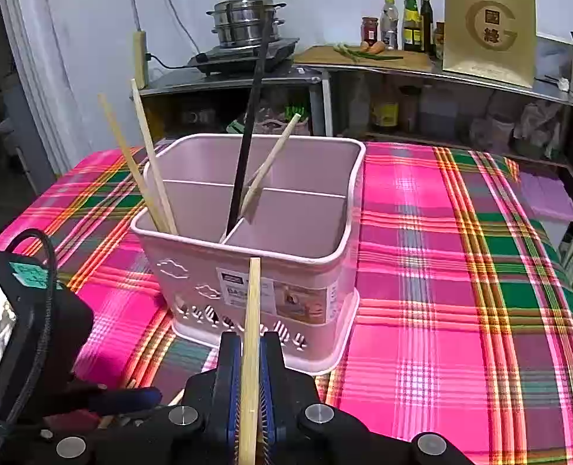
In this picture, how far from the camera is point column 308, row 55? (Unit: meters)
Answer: 1.128 meters
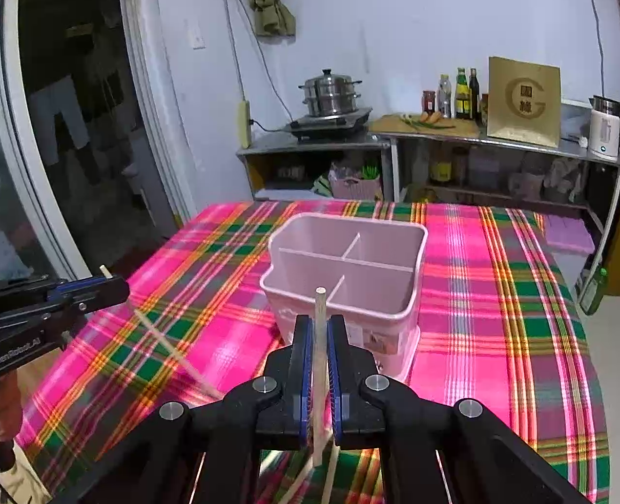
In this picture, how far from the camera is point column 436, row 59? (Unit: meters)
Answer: 1.157 meters
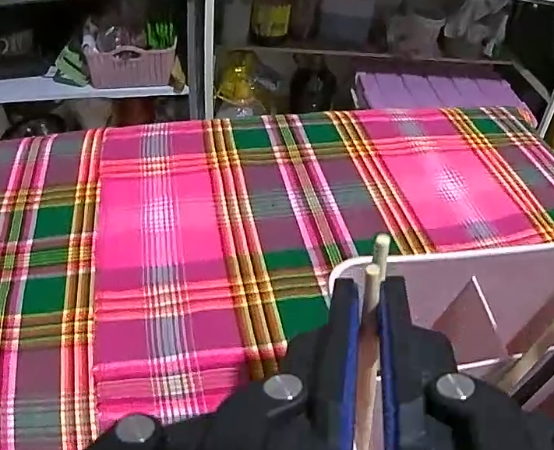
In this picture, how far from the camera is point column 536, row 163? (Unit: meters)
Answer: 0.488 meters
